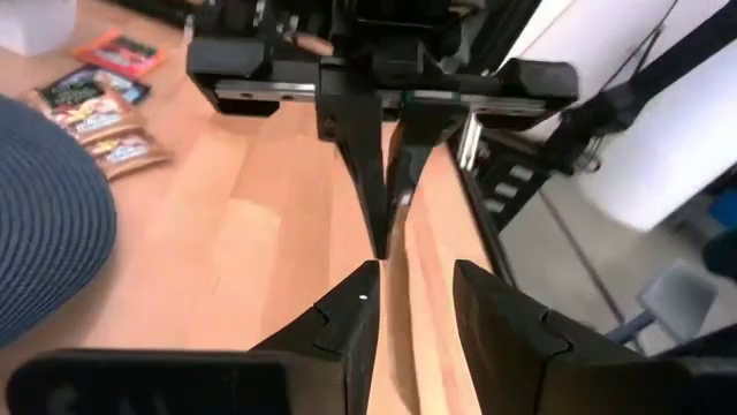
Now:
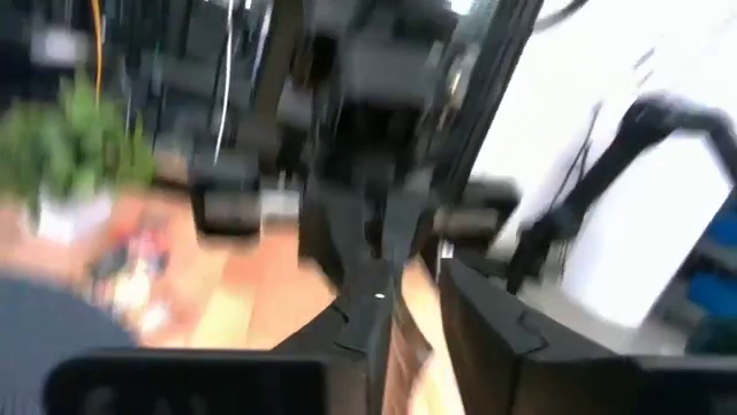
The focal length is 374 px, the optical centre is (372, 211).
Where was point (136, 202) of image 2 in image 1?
[114, 18]
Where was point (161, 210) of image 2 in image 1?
[145, 32]
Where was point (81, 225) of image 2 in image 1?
[36, 32]
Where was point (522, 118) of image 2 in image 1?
out of view
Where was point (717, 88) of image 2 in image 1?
out of view
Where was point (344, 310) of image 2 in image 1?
on the gripper
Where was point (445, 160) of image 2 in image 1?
[496, 7]
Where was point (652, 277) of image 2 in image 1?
[681, 186]
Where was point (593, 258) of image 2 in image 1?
[625, 159]
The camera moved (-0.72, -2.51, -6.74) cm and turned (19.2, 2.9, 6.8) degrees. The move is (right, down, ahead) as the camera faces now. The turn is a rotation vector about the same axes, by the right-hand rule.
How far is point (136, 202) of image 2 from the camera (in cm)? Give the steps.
Match in image 1: (114, 18)
Lens distortion: small
Corrected for the turn = (114, 18) rotated by (-19.2, -2.9, -6.8) degrees = (98, 183)
Disparity in x = 98 - 136 = -38 px
Pixels from centre = 98 - 372 = -274 px
Depth = (focal length * move right - pixels from centre * move ahead) / disparity = (374 * (-0.72) - (-274) * (-6.74)) / (-38) = (-269.28 - 1846.76) / (-38) = -2116.04 / (-38) = 55.7 cm
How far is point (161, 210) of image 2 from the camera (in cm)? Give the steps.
Match in image 1: (145, 32)
Lens distortion: small
Corrected for the turn = (145, 32) rotated by (-19.2, -2.9, -6.8) degrees = (127, 192)
Disparity in x = 127 - 161 = -34 px
Pixels from centre = 127 - 372 = -245 px
Depth = (focal length * move right - pixels from centre * move ahead) / disparity = (374 * (-0.72) - (-245) * (-6.74)) / (-34) = (-269.28 - 1651.3) / (-34) = -1920.58 / (-34) = 56.5 cm
